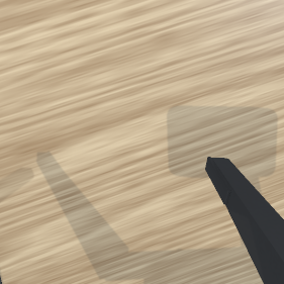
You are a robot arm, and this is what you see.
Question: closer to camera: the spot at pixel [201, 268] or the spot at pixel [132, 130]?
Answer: the spot at pixel [132, 130]

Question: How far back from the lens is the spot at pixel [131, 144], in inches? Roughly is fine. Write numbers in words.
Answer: seven inches

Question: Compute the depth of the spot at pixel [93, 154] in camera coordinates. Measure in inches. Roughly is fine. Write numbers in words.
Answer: seven inches

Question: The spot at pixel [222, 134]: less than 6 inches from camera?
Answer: no

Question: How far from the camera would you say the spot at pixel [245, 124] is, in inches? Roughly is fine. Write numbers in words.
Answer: eight inches

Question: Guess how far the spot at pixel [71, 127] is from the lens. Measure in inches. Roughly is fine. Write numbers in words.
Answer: six inches

